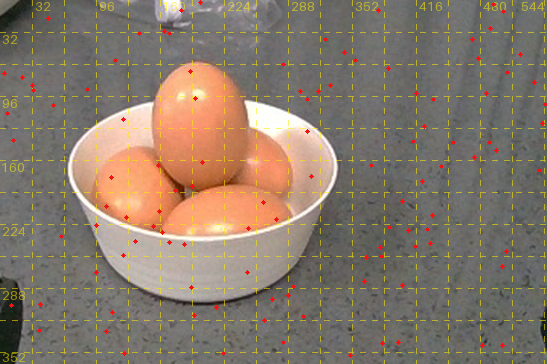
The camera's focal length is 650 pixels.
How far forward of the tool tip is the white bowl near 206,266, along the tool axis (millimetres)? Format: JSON {"estimate_mm": 120}
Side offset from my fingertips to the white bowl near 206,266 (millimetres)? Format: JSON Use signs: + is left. {"left_mm": 14}
